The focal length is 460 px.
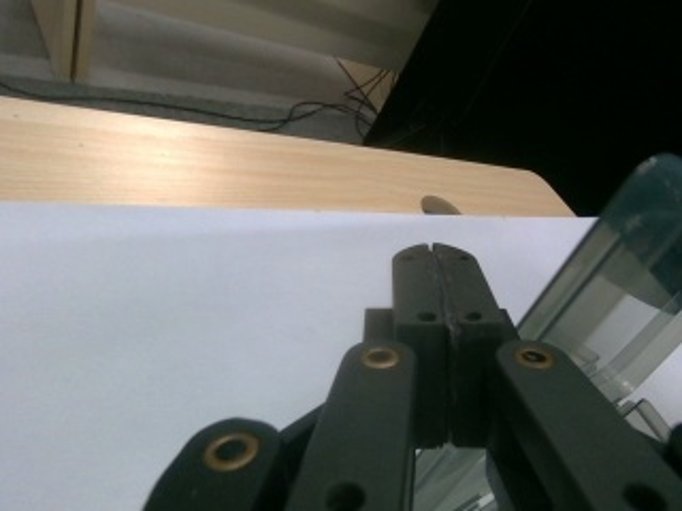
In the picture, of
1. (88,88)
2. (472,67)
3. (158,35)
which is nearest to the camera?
(472,67)

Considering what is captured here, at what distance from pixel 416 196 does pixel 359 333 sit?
0.199 m

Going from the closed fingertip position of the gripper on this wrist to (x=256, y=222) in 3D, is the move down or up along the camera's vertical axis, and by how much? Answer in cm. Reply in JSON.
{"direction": "up", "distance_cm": 2.6}

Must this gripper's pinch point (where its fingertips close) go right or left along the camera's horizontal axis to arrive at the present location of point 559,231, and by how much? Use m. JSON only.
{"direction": "right", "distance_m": 0.200}

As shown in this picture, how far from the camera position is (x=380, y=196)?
378 millimetres

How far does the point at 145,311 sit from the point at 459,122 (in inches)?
52.31

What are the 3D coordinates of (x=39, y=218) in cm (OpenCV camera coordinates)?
(-12.5, -1.6, 20.4)

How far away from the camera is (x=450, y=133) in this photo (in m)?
1.406

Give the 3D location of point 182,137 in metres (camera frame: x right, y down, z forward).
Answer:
(-0.103, -0.078, 0.313)

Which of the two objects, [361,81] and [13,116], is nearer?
[13,116]

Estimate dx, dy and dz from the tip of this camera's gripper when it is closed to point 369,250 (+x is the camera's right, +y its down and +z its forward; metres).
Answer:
(-0.002, -0.011, 0.177)

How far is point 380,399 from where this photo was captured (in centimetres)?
6.1

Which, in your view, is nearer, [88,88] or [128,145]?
[128,145]

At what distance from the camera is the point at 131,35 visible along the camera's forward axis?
5.226 ft

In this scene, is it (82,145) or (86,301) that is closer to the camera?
(86,301)

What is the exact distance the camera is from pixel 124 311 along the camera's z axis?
19.3 cm

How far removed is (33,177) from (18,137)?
0.029 metres

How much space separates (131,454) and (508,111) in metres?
1.287

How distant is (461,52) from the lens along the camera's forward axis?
4.012 feet

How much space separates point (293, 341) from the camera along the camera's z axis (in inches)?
8.58

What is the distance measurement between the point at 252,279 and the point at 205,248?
2.7 centimetres

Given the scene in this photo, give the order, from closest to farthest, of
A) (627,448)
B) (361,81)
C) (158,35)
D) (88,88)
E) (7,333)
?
(627,448), (7,333), (88,88), (158,35), (361,81)

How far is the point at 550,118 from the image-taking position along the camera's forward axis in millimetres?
1112

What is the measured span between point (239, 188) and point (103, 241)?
4.36 inches

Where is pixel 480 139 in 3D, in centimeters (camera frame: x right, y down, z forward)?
(41.2, -34.2, 132.5)

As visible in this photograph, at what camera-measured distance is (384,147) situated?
1.455 m

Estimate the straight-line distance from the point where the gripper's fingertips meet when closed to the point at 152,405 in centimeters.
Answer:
11.7
